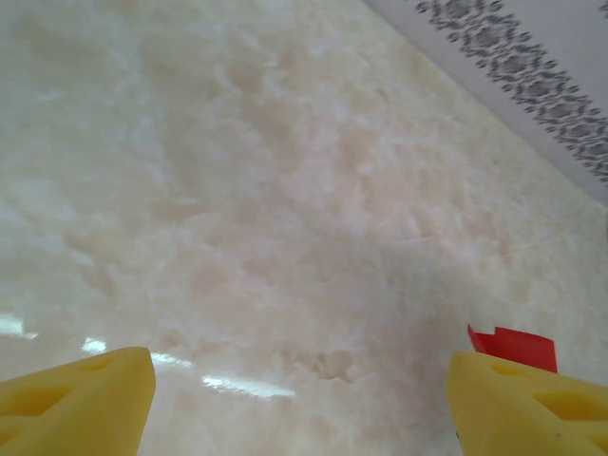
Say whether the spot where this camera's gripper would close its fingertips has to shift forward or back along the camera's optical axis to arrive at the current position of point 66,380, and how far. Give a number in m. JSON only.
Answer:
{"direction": "back", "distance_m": 0.022}

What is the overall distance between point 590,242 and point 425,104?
0.45 metres

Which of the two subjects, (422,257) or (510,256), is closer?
(422,257)

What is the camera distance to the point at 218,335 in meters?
0.29

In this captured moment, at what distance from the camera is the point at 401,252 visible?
1.343 feet

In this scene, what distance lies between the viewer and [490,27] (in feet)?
1.48

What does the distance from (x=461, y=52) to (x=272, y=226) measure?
0.37m

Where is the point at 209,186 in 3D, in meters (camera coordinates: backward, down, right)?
(-0.308, -0.037, -0.073)

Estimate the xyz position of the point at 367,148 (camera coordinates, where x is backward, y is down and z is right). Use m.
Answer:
(-0.412, -0.091, 0.076)

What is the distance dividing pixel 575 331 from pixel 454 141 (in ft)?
1.19

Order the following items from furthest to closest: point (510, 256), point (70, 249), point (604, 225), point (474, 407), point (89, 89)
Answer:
point (604, 225)
point (510, 256)
point (89, 89)
point (70, 249)
point (474, 407)

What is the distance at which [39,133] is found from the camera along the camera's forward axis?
25.1 cm

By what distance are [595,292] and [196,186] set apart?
702 millimetres

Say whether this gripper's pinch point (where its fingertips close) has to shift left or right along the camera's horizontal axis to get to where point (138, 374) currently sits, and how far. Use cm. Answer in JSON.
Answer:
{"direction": "left", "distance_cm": 3.8}

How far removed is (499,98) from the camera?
1.781ft

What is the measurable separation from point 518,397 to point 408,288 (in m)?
0.35

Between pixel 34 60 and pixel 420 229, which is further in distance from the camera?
pixel 420 229

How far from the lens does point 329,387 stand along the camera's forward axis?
1.081ft

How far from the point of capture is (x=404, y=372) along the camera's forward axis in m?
0.38

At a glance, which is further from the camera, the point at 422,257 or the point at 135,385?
the point at 422,257

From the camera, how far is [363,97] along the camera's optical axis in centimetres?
42.6

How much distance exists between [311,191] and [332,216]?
0.108 ft

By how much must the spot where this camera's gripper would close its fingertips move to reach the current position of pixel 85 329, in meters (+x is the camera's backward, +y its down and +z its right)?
(-0.150, 0.030, -0.141)

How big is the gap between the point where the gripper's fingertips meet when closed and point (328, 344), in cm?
25.4

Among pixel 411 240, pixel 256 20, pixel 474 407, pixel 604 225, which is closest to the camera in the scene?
pixel 474 407

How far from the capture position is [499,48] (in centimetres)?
47.6

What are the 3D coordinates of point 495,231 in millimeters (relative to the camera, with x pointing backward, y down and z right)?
(-514, 0, 273)
